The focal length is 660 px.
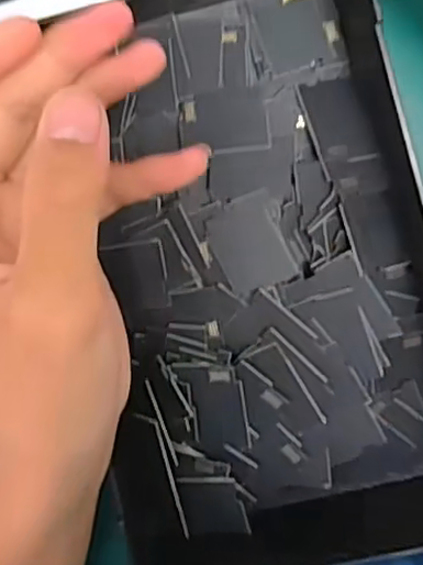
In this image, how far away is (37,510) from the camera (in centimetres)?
22.3

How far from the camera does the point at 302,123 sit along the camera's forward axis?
0.312m

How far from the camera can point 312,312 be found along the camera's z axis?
31.4cm

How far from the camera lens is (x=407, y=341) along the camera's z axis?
33.0 centimetres

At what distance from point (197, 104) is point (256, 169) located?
0.138 feet

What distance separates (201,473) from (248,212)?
0.399 feet

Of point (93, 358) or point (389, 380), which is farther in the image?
point (389, 380)

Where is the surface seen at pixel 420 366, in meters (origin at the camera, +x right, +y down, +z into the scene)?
(0.095, 0.036, 0.336)

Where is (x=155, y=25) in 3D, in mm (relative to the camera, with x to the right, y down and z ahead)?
(-26, -123, 299)

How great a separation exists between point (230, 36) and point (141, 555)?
0.253 metres

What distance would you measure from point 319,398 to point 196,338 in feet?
0.195

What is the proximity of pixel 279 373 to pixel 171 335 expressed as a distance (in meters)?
0.051

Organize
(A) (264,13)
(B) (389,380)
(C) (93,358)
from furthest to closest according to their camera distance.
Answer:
(B) (389,380) > (A) (264,13) > (C) (93,358)

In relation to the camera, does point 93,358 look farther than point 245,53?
No

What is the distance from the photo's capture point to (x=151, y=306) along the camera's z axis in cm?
31.0

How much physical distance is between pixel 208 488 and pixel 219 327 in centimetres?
7.4

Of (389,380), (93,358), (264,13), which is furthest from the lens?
(389,380)

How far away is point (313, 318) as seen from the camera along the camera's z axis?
0.314m

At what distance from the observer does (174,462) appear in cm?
32.2

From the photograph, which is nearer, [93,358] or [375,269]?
[93,358]

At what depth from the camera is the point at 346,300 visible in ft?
1.019

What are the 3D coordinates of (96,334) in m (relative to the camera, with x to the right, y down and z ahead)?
(-0.032, 0.014, 0.185)

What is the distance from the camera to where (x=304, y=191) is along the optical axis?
31.2 cm
